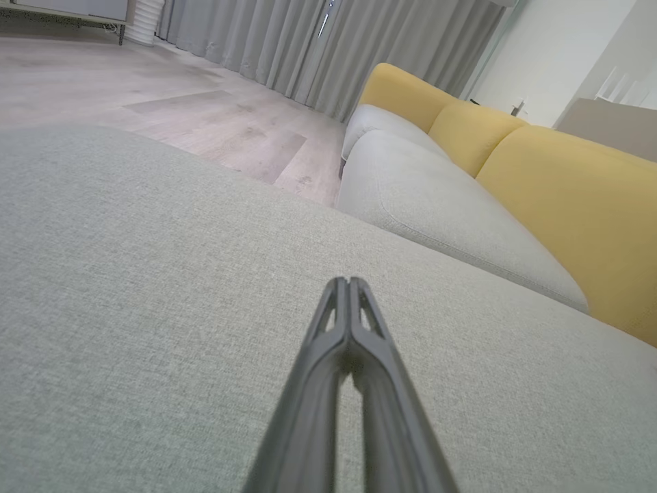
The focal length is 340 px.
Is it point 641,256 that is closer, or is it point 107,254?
point 107,254

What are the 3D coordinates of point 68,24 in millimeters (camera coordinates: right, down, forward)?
(-1759, -1499, 2296)

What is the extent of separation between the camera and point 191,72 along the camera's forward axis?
2.596m

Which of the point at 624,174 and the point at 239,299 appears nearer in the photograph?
the point at 239,299

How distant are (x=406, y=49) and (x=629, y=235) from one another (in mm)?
3125

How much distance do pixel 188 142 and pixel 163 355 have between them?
4.718 feet

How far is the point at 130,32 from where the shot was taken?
260.1 cm

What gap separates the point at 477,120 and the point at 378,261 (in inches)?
72.93

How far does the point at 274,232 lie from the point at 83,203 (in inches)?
5.66

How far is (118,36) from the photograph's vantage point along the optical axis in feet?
8.638

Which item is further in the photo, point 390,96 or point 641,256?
point 390,96

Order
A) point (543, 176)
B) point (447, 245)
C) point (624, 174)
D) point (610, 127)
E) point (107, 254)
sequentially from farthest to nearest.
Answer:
point (610, 127) → point (543, 176) → point (624, 174) → point (447, 245) → point (107, 254)

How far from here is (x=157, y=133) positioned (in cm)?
137.7

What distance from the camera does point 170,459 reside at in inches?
5.29

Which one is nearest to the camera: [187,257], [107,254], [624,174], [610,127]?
[107,254]

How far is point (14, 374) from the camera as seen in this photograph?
0.454 ft

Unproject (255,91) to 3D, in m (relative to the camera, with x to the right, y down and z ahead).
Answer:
(-0.630, -1.345, 2.974)

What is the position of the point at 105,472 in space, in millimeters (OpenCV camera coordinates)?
(-85, 86, 124)

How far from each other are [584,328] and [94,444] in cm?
52.7

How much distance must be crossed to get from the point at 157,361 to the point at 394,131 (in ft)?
5.544

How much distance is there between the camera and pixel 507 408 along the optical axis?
0.226m

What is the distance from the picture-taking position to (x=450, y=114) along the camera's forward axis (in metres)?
2.342

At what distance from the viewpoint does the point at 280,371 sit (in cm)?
18.6
